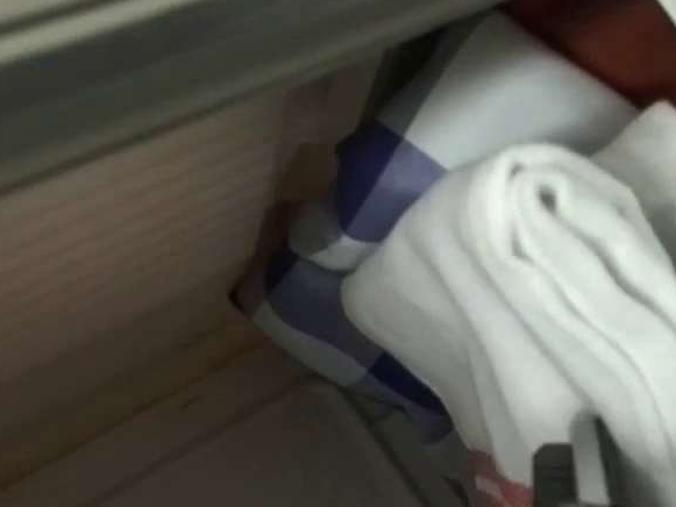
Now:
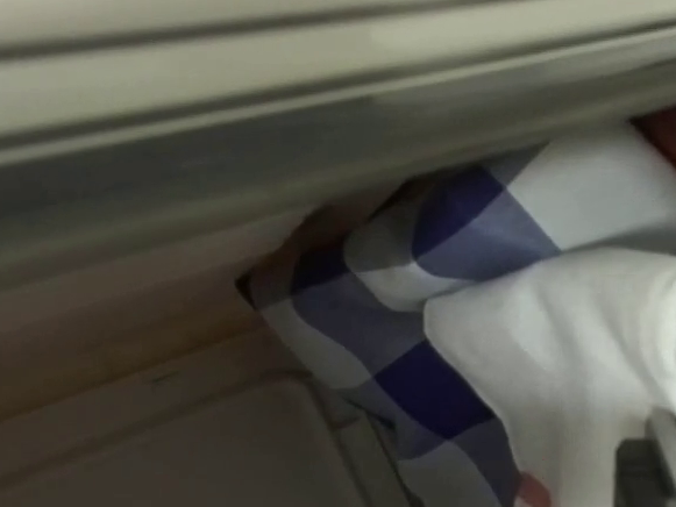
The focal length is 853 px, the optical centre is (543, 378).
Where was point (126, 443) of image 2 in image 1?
[164, 472]
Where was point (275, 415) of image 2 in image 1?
[308, 421]
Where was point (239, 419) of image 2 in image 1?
[272, 431]
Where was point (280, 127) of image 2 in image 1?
out of view
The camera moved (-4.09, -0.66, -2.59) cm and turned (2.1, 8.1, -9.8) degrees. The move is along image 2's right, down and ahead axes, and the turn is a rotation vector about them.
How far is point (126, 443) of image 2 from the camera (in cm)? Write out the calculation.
Match in image 1: (164, 472)
Lens distortion: small
With the camera's turn undone = (164, 472) rotated by (-2.1, -8.1, 9.8) degrees = (-7, 430)
Shift in x = -7 - 126 = -133 px
Pixels from centre = -7 - 543 = -550 px
Depth = (focal length * move right - pixels from centre * move ahead) / shift = (853 * (-4.09) - (-550) * (-2.59)) / (-133) = (-3488.77 - 1424.5) / (-133) = -4913.27 / (-133) = 36.9 cm
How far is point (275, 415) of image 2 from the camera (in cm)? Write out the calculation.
Match in image 1: (308, 421)
Lens distortion: small
With the camera's turn undone = (308, 421) rotated by (-2.1, -8.1, 9.8) degrees = (165, 402)
Shift in x = 165 - 275 = -110 px
Pixels from centre = 165 - 543 = -378 px
Depth = (focal length * move right - pixels from centre * move ahead) / shift = (853 * (-4.09) - (-378) * (-2.59)) / (-110) = (-3488.77 - 979.02) / (-110) = -4467.79 / (-110) = 40.6 cm
